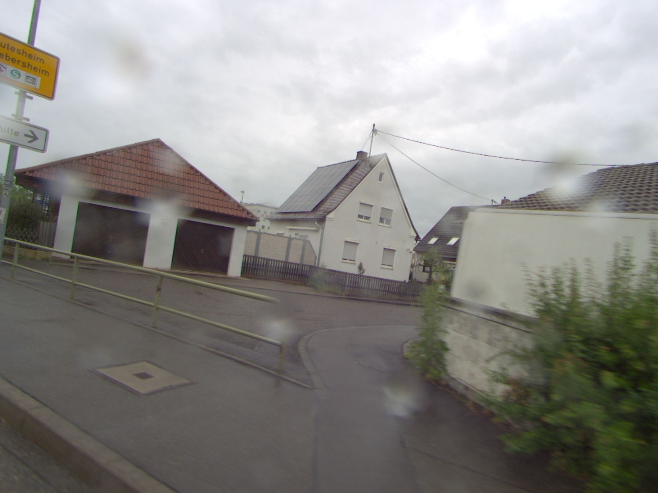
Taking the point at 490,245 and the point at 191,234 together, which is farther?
the point at 191,234

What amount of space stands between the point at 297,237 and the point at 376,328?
61.1ft

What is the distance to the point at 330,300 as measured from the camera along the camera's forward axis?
57.3 feet

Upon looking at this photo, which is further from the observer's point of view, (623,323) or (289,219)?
(289,219)

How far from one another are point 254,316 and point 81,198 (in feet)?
34.8

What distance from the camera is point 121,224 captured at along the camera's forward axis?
16721mm

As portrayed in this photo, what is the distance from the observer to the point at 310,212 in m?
27.3

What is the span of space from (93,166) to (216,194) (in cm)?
469

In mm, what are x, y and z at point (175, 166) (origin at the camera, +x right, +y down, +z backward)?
(-6582, -3331, -18077)

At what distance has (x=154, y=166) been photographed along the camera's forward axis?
57.4ft

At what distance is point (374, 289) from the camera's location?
20333 millimetres

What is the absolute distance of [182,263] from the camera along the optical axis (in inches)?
707

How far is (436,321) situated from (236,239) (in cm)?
1480

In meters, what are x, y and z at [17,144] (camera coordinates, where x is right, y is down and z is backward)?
(-6.28, -1.98, -8.67)

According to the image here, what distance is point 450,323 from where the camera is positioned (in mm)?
5024

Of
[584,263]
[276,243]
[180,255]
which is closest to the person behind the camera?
[584,263]

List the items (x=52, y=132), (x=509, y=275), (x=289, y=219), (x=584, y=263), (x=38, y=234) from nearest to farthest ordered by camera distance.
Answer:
1. (x=584, y=263)
2. (x=509, y=275)
3. (x=52, y=132)
4. (x=38, y=234)
5. (x=289, y=219)

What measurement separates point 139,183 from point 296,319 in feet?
35.1

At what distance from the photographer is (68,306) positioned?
673 cm

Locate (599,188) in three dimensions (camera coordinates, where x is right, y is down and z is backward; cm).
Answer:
(621, -128, -899)

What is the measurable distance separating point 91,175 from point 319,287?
11.0 m

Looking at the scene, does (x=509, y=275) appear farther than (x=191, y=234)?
No

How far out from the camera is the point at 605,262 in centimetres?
439
